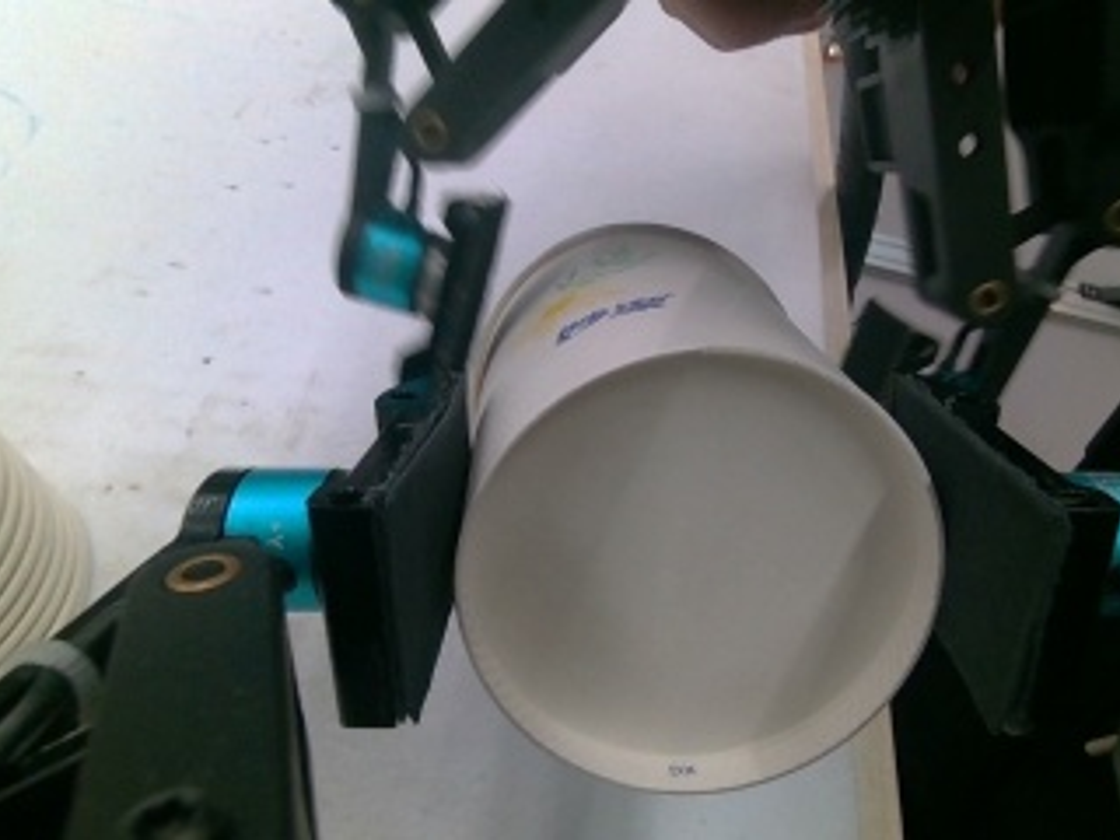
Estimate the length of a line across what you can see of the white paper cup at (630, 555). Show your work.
Physical size ≈ 5.1 cm
Endpoints: (488, 688), (832, 369)
Size in pixels = sqrt((832 - 488)^2 + (688 - 369)^2) = 469 px
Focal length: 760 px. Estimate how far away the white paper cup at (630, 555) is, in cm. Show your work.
Distance from the camera = focal length * physical size / size in pixels = 760 * 5.1 / 469 = 8.3 cm
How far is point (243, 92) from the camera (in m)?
0.313
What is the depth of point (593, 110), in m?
0.337
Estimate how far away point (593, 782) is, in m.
0.180
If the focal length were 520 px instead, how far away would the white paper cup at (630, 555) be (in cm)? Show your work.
Distance from the camera = focal length * physical size / size in pixels = 520 * 5.1 / 469 = 5.7 cm
